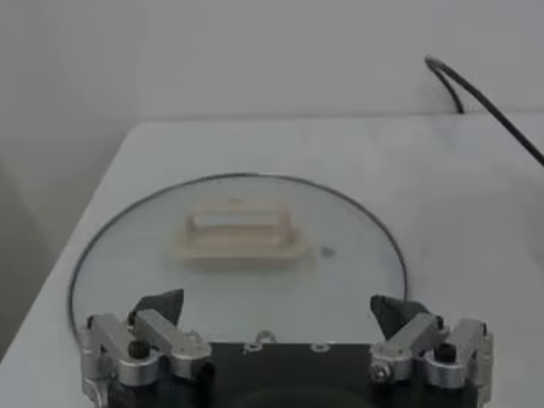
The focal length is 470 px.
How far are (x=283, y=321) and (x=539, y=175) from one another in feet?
1.129

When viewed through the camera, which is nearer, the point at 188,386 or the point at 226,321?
the point at 188,386

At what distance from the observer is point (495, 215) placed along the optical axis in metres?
0.459

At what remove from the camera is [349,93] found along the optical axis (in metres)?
0.613

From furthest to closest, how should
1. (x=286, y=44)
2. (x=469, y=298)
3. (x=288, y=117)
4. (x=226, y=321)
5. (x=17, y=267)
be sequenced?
(x=17, y=267) → (x=288, y=117) → (x=286, y=44) → (x=469, y=298) → (x=226, y=321)

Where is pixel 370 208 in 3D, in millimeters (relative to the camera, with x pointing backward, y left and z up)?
(-465, -97, -4)

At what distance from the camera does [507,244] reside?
42.5 centimetres

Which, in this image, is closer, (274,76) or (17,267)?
(274,76)

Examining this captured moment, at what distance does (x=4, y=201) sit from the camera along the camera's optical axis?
688 millimetres

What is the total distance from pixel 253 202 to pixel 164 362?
22.4 centimetres

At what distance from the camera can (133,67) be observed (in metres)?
0.580

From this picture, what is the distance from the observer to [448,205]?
47.1cm

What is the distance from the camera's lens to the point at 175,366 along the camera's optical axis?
150 mm

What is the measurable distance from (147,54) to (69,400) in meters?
0.416

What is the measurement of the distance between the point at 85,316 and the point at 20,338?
0.050 meters

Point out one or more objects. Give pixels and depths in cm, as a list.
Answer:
- lid (238, 260): 39.8 cm

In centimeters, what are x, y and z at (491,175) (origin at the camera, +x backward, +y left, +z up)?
(-51.1, -23.7, 3.1)

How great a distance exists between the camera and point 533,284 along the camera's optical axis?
15.20 inches
